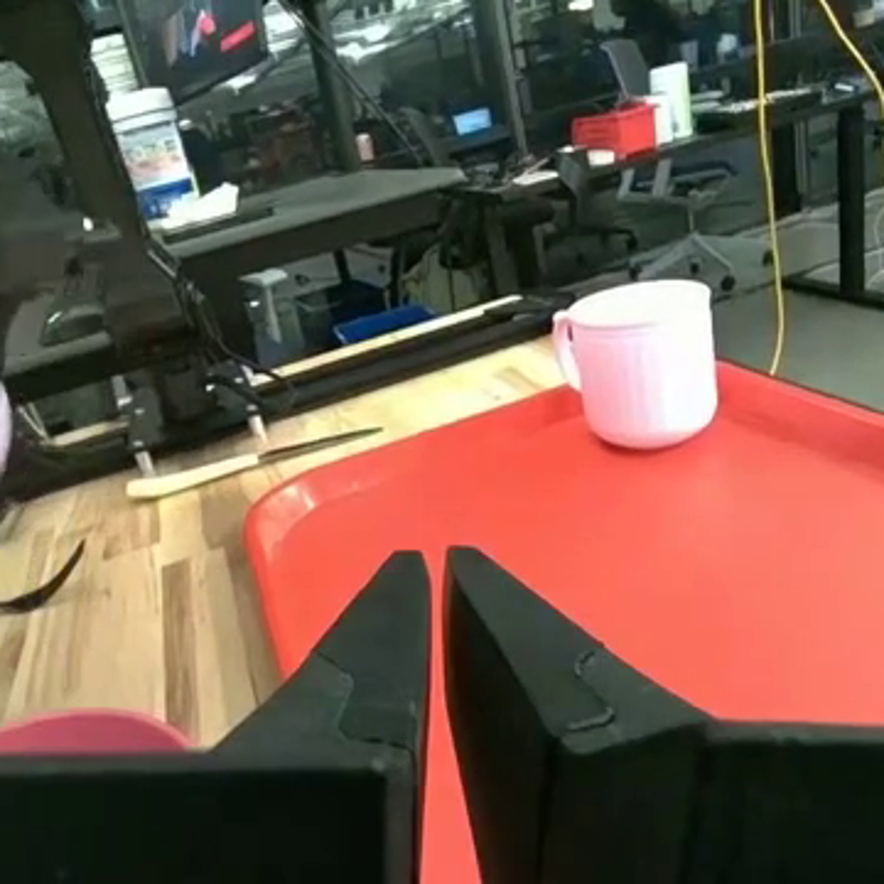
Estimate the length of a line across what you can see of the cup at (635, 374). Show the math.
Real size ~ 11.4 cm
Endpoints: (630, 284), (640, 449)
Apparent size = sqrt((640 - 630)**2 + (449 - 284)**2) = 165 px
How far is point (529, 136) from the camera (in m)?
3.470
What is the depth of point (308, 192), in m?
1.394
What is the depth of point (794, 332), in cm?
317.5
